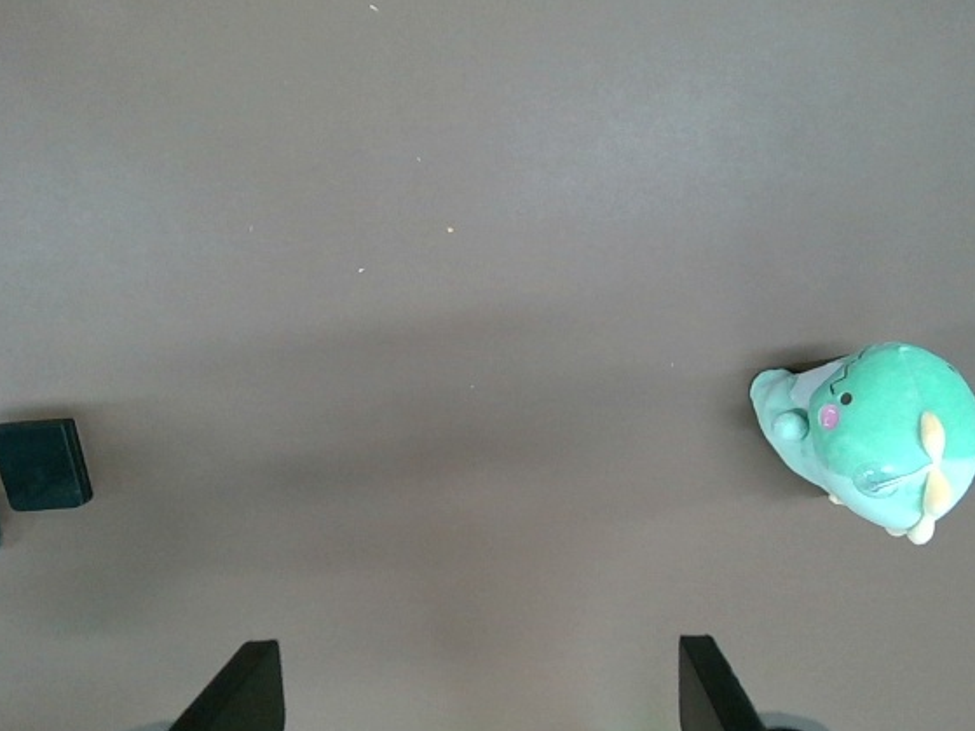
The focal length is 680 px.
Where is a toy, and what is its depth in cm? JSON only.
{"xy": [879, 426], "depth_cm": 41.4}
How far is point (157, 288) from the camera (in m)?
0.581
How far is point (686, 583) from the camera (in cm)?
63.4
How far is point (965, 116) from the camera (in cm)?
51.7
